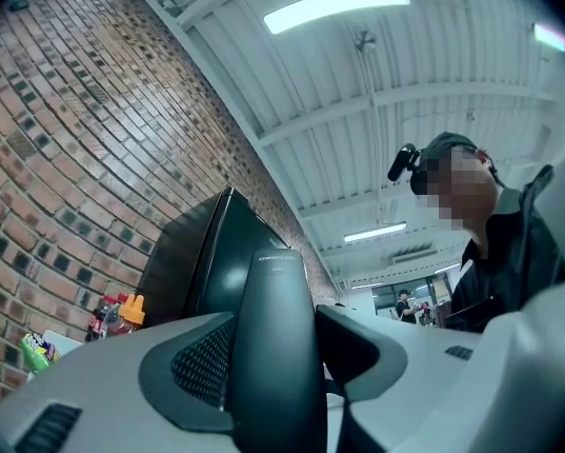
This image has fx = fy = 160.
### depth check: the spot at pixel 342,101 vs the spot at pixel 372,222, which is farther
the spot at pixel 372,222

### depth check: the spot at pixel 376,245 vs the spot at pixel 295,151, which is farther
the spot at pixel 376,245

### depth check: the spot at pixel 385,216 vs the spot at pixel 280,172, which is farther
the spot at pixel 385,216

